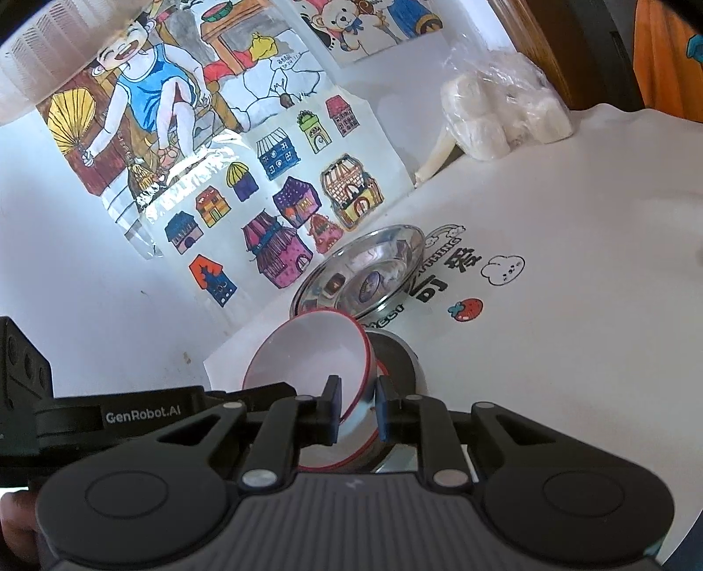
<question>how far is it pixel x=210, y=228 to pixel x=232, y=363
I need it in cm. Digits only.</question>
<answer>18.9</answer>
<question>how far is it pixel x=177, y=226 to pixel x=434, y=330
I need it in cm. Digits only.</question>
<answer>35.9</answer>
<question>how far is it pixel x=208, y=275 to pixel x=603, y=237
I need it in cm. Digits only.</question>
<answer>47.8</answer>
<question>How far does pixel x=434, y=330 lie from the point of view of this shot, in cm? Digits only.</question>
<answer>26.8</answer>
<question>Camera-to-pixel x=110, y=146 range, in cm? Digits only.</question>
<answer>30.7</answer>
